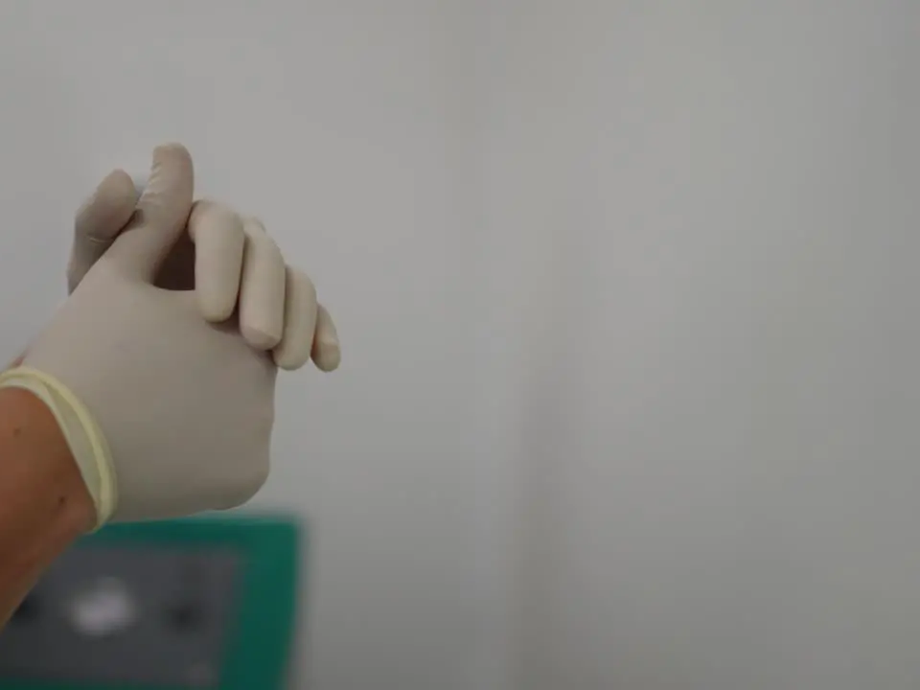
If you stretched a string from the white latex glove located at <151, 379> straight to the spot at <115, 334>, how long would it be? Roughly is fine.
It's about 2 cm.

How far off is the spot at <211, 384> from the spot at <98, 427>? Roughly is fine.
~6 cm

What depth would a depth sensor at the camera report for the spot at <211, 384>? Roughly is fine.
55 cm, roughly.

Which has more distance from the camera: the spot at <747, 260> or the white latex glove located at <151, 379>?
Probably the spot at <747, 260>.

